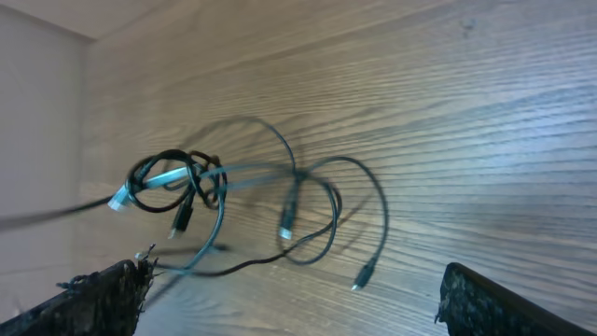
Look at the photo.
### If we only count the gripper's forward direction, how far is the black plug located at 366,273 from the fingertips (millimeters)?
approximately 182 mm

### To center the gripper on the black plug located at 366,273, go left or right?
right

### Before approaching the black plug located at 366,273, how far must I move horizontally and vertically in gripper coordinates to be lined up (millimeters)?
right 76 mm / down 175 mm

